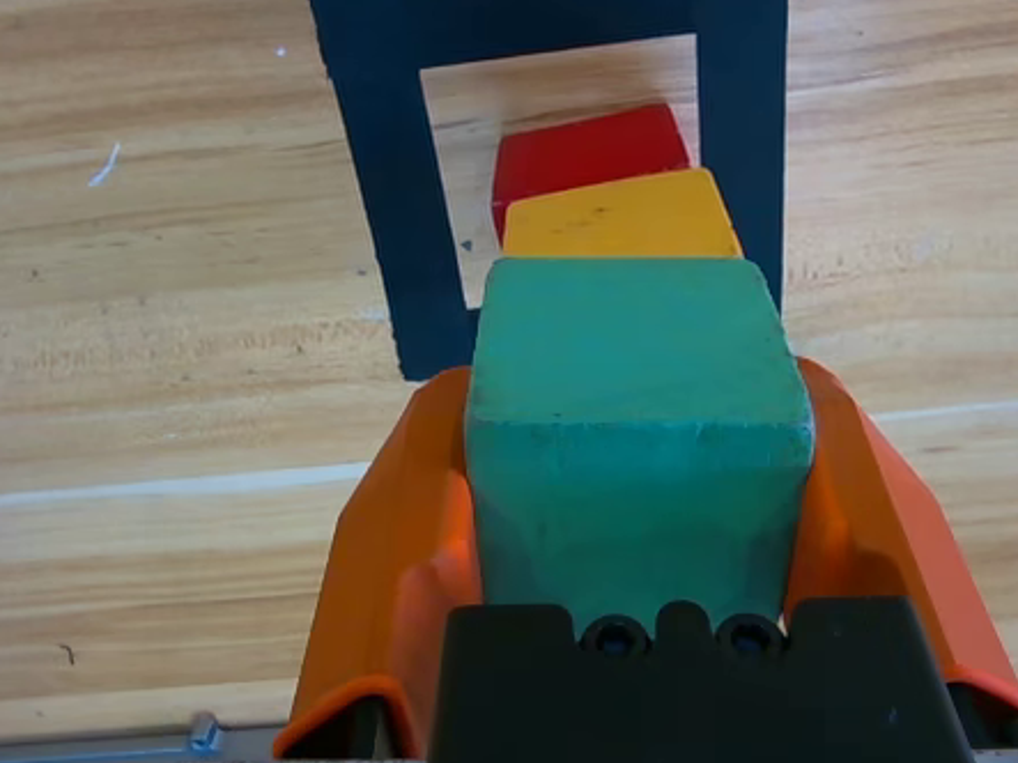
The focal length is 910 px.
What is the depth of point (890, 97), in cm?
20.8
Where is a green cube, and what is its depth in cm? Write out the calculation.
Position in the image: (630, 433)
Endpoints: (467, 444), (812, 444)
Span in the image = 812 − 467 = 345 px
Physical span ≈ 4.1 cm
Depth = focal length × physical span ÷ span in the image = 910 × 4.1 ÷ 345 = 10.8 cm
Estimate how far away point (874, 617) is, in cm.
7.9
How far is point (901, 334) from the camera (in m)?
0.242
